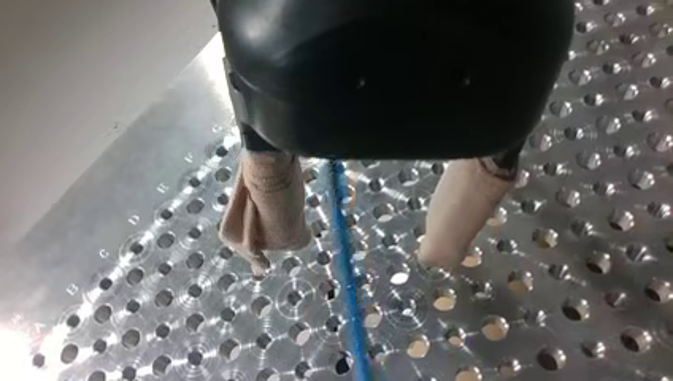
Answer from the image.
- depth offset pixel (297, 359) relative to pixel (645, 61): -31 millimeters
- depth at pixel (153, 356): 195 millimeters
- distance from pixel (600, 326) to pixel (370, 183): 103 millimeters
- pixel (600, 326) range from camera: 166 millimeters
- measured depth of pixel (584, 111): 207 millimeters
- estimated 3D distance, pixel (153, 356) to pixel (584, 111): 206 millimeters
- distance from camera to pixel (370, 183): 214 millimeters
